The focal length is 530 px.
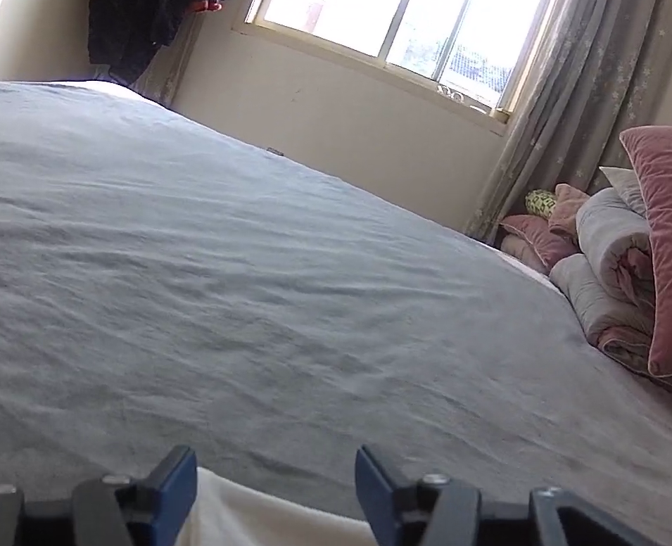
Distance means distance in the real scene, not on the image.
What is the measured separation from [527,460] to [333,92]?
89.72 inches

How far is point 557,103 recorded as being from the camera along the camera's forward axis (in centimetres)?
216.9

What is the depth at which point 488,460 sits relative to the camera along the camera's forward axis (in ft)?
1.23

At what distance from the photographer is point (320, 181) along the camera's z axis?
52.72 inches

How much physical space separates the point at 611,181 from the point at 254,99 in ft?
5.74

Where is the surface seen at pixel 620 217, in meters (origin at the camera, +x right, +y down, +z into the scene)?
(0.641, -0.138, 1.062)

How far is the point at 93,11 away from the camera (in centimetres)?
190.0

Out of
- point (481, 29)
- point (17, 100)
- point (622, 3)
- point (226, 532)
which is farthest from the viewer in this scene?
point (481, 29)

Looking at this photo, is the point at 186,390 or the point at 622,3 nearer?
the point at 186,390

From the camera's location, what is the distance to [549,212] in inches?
77.93

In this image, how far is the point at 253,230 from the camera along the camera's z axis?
68.1 centimetres

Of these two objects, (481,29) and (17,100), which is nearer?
(17,100)

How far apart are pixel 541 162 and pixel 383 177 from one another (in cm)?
75.3

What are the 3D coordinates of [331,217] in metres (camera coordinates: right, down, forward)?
(-0.007, -0.101, 0.952)

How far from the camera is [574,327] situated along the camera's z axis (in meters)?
1.00

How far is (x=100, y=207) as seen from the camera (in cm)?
52.4

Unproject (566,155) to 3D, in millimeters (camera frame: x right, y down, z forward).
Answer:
(1073, -560, 2251)

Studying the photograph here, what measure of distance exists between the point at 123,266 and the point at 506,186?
7.014 feet

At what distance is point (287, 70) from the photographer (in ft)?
7.95

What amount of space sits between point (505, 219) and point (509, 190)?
14.2cm

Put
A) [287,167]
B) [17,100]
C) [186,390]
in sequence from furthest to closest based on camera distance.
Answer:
[287,167] > [17,100] > [186,390]

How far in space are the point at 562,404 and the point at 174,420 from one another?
18.16 inches
